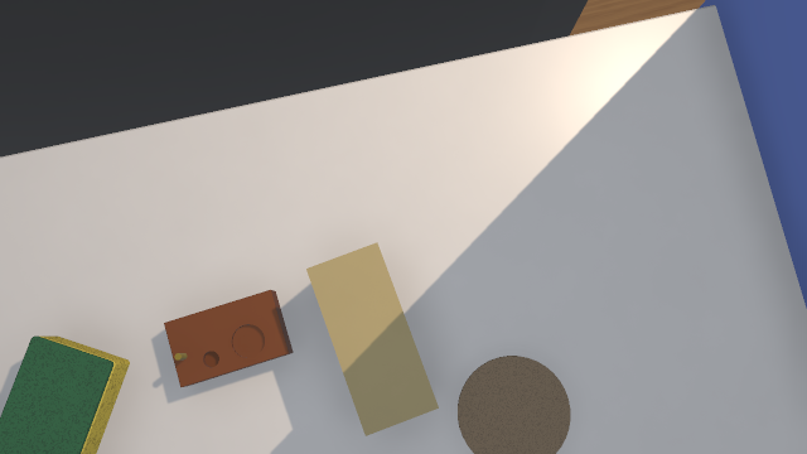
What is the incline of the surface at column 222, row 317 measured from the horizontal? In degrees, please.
0

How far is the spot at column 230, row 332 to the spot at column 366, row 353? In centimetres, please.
11.9

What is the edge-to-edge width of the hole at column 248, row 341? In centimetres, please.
2.6

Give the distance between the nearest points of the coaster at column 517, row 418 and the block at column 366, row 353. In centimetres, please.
1.8

